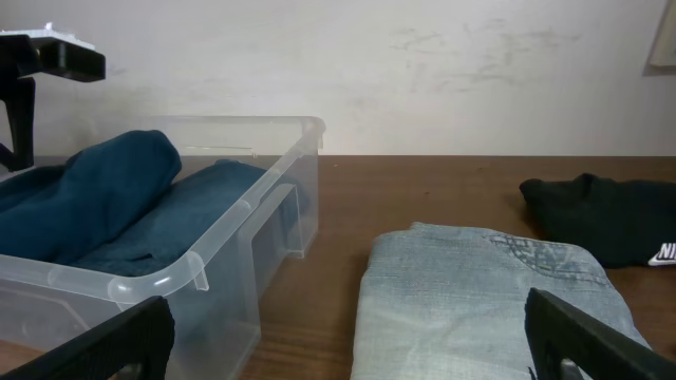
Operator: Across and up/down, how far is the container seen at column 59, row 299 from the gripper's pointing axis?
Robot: left 16.1 cm; down 7.0 cm
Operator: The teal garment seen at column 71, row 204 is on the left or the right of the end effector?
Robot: left
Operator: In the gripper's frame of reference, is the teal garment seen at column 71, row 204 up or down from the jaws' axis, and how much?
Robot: down 8.5 cm
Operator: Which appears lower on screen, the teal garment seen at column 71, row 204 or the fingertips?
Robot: the fingertips
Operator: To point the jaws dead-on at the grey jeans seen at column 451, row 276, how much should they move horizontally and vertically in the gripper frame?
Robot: right 9.2 cm; down 10.6 cm
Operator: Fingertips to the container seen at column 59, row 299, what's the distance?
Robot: 19.3 cm
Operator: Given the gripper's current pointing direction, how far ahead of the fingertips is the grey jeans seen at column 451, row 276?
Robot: 14.9 cm
